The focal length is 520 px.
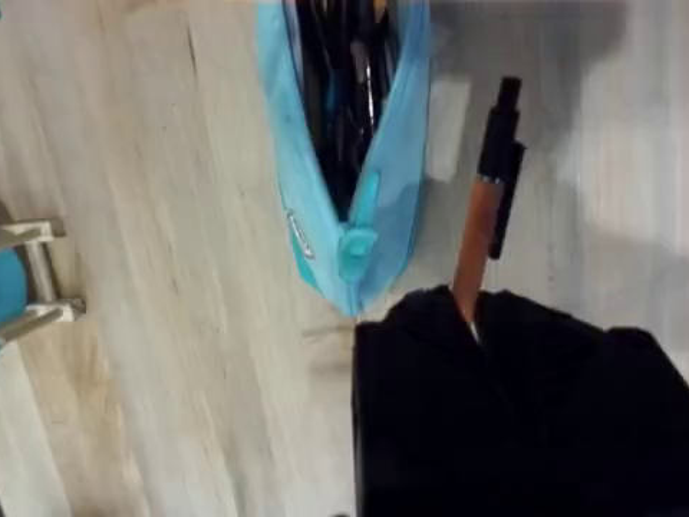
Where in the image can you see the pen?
[478, 221]

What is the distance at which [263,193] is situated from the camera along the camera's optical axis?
382mm

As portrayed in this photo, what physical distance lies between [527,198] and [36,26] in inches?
14.64

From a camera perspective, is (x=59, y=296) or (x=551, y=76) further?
(x=59, y=296)

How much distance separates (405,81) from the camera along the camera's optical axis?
0.837 ft

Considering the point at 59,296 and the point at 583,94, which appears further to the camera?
the point at 59,296

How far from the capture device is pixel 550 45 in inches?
12.39

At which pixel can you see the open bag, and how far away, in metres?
[372, 203], 0.275 metres

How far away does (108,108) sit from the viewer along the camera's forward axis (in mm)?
391

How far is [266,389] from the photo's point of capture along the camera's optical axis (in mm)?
430

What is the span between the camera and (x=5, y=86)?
40.5 cm

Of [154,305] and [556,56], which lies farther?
[154,305]

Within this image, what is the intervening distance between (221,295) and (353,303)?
0.484 ft

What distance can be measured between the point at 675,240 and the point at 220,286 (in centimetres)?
31.9

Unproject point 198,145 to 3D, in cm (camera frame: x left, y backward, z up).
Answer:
(10.6, -38.3, 8.2)

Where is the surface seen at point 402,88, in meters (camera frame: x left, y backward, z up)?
(-0.028, -0.256, 0.083)

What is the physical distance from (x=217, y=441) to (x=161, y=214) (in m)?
0.202

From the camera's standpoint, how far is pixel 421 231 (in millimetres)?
364

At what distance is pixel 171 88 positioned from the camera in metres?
0.376
